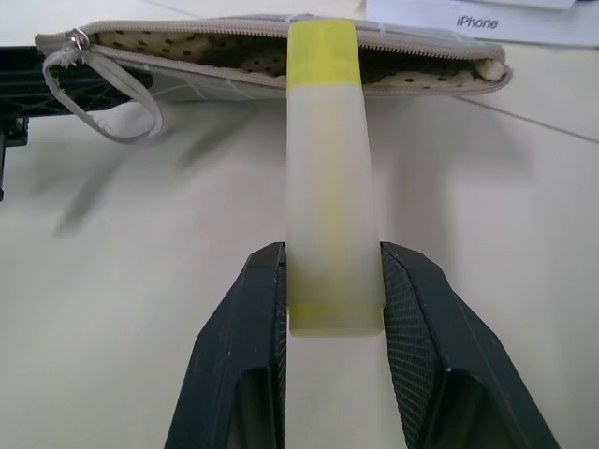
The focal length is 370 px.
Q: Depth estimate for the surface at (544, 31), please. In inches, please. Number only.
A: 11.1
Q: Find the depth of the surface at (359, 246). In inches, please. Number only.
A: 3.5
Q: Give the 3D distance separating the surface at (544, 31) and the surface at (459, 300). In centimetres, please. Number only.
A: 31.4
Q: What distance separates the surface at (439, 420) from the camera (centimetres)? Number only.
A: 6.1
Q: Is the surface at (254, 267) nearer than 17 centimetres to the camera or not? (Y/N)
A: Y
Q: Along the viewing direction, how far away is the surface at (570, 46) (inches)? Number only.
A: 10.7
